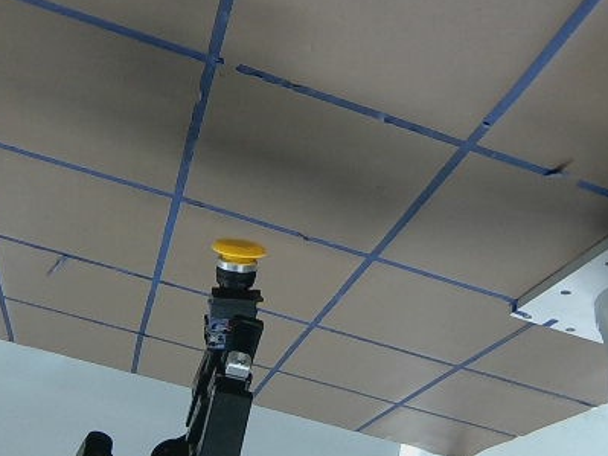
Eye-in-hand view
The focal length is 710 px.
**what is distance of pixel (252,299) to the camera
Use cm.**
Approx. 59.7 cm

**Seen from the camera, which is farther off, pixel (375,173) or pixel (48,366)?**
Pixel (48,366)

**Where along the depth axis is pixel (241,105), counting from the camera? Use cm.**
Approx. 64.8 cm

